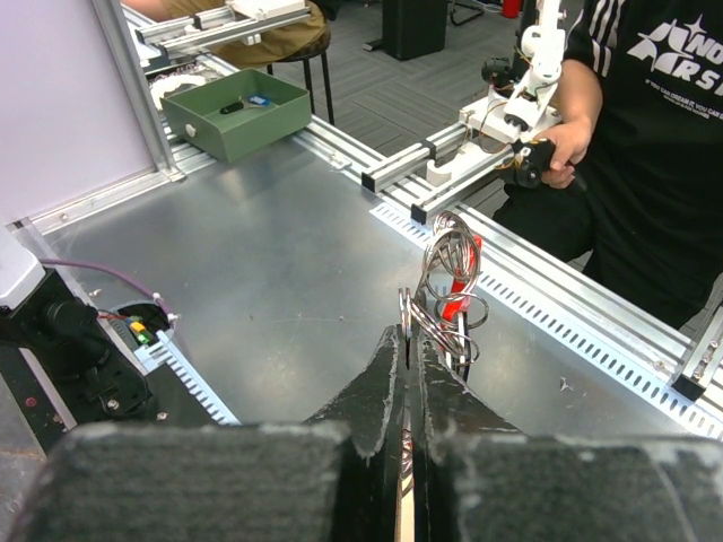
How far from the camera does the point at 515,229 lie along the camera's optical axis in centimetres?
82.1

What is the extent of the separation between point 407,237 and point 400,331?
0.59 metres

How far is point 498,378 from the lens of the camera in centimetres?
55.0

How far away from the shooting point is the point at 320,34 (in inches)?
61.07

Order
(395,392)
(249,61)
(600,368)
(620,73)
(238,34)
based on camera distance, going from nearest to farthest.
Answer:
(395,392)
(600,368)
(620,73)
(238,34)
(249,61)

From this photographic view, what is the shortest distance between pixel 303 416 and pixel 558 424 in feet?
0.90

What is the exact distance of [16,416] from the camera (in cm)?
54.7

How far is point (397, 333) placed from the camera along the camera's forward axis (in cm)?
13.1

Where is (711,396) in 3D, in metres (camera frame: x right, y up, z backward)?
(0.406, -0.147, -0.523)

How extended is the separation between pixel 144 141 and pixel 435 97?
7.110 ft

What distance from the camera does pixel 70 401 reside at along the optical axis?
1.778ft

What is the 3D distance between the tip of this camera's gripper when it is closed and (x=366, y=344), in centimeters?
44.9

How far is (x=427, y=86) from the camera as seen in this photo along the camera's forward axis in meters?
2.81

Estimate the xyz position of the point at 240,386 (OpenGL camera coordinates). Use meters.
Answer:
(-0.133, -0.129, -0.559)

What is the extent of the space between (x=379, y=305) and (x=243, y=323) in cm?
16.9

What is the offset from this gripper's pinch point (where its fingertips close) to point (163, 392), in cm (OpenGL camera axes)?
(-22.8, -11.4, -40.7)

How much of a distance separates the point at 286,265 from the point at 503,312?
301 millimetres

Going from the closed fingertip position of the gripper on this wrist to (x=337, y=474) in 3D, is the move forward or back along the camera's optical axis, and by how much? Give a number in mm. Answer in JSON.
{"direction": "back", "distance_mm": 113}

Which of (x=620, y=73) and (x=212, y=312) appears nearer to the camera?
(x=212, y=312)

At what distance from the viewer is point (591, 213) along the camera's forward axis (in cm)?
85.2

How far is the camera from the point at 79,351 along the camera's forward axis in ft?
1.76

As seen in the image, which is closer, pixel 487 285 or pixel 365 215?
pixel 487 285

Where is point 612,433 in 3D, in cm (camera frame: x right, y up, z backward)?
(27.1, -17.5, -49.7)

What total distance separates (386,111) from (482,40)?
1.28 metres

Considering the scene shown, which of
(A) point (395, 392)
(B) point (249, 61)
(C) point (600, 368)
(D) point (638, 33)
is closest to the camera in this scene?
(A) point (395, 392)

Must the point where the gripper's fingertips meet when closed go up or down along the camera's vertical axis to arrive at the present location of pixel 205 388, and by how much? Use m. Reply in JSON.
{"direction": "down", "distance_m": 0.111}
